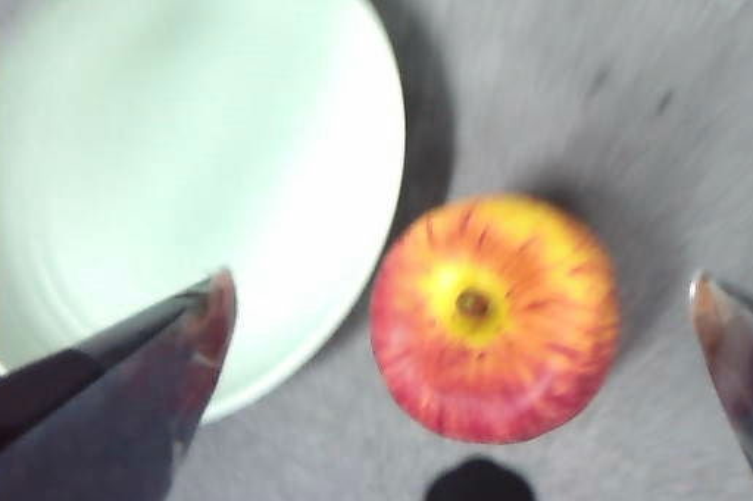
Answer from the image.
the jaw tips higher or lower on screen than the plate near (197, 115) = lower
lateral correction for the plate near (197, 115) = left
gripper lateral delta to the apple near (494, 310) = right: 0.7 cm
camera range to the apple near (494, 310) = 17.5 cm
